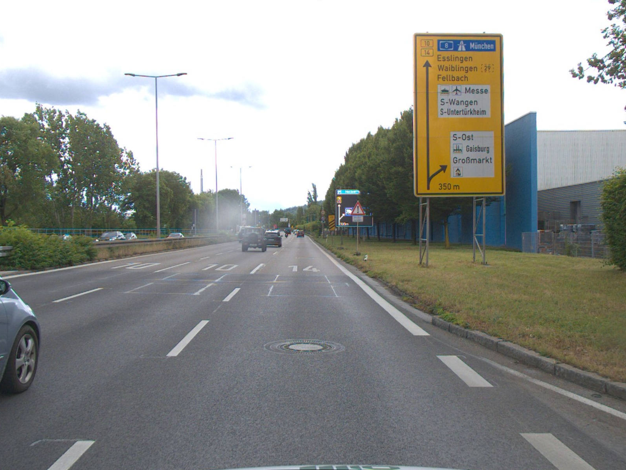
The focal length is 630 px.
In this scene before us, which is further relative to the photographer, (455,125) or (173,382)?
(455,125)

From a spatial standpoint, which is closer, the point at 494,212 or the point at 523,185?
the point at 523,185

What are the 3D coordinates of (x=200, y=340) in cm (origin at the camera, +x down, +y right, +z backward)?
(137, -153, -862)

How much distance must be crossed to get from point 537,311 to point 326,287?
25.7 ft

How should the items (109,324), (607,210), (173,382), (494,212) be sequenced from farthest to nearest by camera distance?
(494,212)
(607,210)
(109,324)
(173,382)

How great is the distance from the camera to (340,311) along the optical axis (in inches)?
469

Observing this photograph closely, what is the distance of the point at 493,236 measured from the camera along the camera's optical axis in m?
49.9

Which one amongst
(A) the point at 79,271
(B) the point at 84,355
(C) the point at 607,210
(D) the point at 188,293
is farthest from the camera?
(A) the point at 79,271

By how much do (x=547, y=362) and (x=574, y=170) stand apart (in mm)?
68971

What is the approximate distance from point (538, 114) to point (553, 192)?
81.4ft

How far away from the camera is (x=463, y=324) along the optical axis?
31.3 feet

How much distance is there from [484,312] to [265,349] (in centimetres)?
380

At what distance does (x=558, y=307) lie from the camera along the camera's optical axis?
10.1 meters

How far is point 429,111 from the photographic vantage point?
22397 millimetres

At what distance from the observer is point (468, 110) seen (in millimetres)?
22452

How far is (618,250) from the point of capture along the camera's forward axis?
17882 mm

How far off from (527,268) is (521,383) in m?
14.5

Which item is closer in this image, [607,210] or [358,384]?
[358,384]

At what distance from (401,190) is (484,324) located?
34.2 meters

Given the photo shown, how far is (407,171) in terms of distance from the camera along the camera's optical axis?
42.0 m

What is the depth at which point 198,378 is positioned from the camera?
6421 mm

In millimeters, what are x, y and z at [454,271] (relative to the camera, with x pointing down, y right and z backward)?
(1083, 4423, -19710)

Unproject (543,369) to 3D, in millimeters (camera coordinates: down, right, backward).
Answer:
(1428, 2574, -7055)
